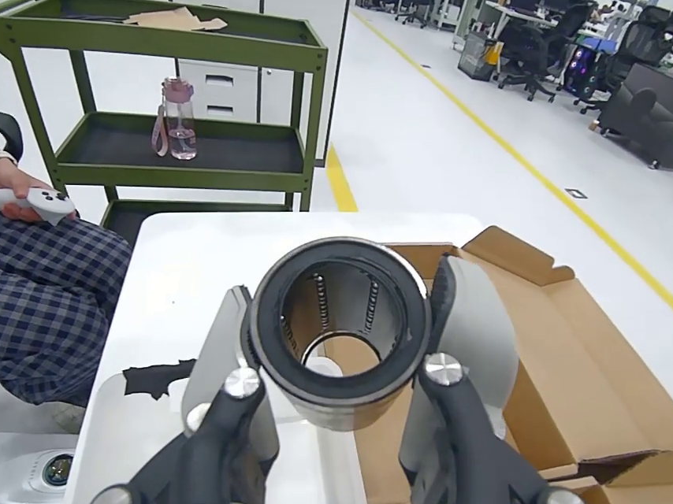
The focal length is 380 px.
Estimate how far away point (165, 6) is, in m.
1.009
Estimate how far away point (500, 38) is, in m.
3.861
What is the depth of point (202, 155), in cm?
113.0
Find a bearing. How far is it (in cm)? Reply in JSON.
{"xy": [346, 403], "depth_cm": 9.6}
